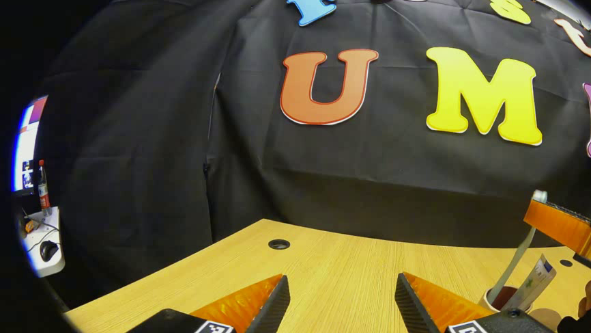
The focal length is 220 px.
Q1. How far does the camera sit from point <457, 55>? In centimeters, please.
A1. 39.9 centimeters

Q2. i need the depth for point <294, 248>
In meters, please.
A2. 0.428 meters

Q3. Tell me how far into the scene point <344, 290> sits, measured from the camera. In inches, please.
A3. 11.0 inches

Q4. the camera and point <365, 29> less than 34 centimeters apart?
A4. no

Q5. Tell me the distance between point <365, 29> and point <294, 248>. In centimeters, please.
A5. 72.6 centimeters

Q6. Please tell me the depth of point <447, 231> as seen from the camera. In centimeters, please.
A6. 42.3 centimeters

